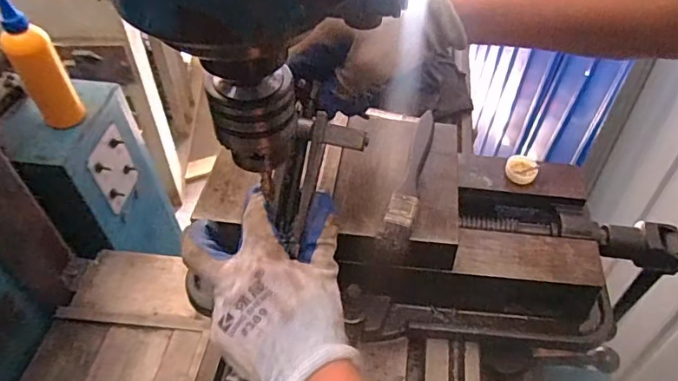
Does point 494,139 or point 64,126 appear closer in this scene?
point 64,126

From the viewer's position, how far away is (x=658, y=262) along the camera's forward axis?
0.490m

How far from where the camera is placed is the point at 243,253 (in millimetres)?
385

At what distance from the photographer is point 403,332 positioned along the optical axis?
48.4 cm

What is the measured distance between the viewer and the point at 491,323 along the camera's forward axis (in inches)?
19.00

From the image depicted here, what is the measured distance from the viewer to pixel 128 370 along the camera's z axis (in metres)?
0.657

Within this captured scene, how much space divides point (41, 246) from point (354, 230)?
0.454 meters

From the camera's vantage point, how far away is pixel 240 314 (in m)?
0.375

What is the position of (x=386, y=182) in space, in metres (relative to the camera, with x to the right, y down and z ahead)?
(0.045, -0.007, 0.478)

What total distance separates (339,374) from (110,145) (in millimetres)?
597

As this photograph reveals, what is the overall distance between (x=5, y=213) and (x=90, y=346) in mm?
185

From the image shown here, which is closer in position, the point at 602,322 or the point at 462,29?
the point at 462,29

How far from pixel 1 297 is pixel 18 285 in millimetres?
26

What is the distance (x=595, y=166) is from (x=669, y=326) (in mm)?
426

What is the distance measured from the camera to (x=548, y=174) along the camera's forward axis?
0.519 m

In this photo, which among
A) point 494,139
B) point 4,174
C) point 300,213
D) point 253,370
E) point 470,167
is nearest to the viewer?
point 253,370

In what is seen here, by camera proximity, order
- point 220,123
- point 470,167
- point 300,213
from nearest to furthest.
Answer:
point 220,123 → point 300,213 → point 470,167

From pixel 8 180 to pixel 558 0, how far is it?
61.2 centimetres

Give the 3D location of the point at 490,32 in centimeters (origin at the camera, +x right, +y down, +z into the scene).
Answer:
(11.9, -12.4, 39.4)

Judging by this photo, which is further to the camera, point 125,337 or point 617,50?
point 125,337

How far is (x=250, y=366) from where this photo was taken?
382 millimetres

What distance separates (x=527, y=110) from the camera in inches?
79.77

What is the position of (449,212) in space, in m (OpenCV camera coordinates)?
(0.097, 0.019, 0.449)
